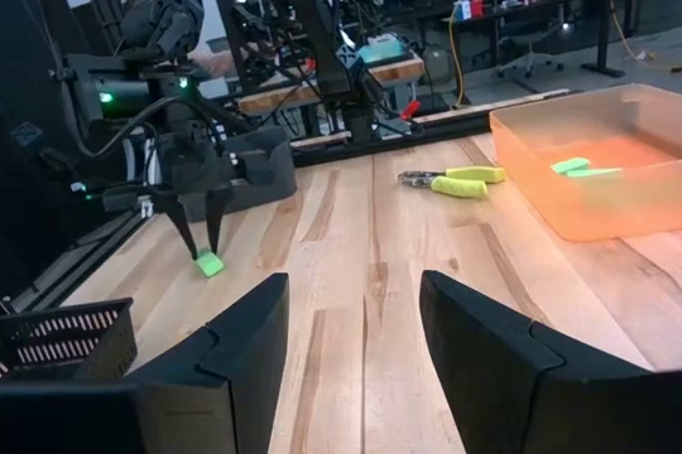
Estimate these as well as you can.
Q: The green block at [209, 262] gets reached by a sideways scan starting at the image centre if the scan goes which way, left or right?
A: left
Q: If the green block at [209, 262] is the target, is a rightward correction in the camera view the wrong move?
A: yes
